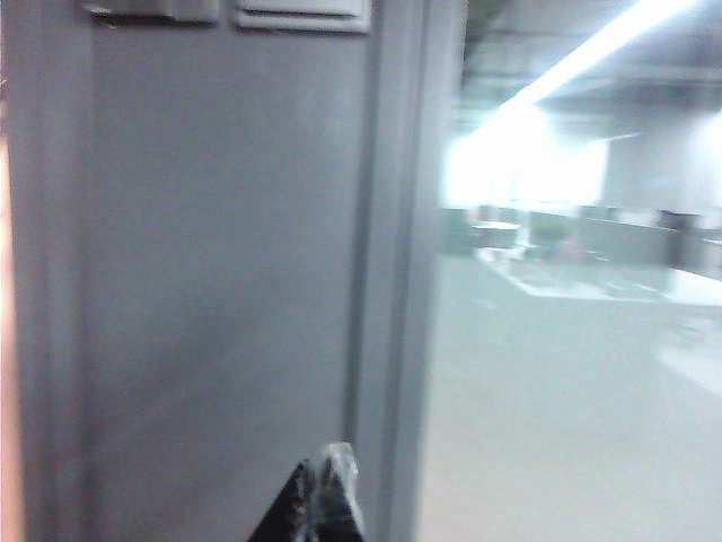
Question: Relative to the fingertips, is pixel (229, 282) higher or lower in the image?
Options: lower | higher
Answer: higher

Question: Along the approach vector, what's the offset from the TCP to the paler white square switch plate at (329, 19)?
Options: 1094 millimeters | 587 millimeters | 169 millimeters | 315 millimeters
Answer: 315 millimeters

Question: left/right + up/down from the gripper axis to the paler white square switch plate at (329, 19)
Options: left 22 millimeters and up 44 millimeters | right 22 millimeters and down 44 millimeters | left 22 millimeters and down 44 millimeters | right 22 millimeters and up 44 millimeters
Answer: left 22 millimeters and up 44 millimeters

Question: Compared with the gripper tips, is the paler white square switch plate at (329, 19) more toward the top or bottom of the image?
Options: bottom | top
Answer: top

